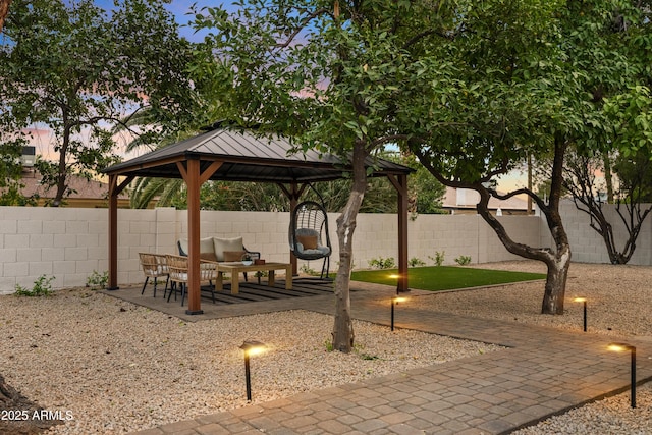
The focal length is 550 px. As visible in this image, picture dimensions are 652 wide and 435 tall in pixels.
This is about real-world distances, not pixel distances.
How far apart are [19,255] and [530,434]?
8405mm

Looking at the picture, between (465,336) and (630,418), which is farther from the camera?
(465,336)

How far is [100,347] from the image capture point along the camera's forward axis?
5.20 metres

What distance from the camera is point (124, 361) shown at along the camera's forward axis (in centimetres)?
470

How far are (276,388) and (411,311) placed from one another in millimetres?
3537

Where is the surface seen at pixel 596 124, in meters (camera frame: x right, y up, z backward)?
(2.71, 0.93, -5.53)

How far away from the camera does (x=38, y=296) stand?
855 cm

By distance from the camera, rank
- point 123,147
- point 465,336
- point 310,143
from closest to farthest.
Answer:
point 310,143, point 465,336, point 123,147

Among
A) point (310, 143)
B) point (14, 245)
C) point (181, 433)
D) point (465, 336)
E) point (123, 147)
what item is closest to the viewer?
point (181, 433)

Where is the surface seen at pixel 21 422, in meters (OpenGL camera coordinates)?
(-1.66, -1.12, -3.01)

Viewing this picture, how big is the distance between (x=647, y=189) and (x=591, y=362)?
12.0m

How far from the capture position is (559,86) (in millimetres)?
5695

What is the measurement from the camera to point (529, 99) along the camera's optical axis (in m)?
5.16

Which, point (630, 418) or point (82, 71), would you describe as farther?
point (82, 71)

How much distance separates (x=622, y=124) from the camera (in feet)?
19.2

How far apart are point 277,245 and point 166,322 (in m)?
5.23

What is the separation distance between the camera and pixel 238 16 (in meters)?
5.05

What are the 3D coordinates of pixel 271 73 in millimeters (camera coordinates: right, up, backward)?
(-494, 1302, -4996)

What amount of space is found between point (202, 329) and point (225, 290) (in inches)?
123

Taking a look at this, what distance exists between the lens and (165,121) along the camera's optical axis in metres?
10.1

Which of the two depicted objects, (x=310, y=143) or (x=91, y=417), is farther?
(x=310, y=143)

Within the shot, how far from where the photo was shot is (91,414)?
332 cm

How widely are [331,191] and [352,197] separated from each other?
11.4 m
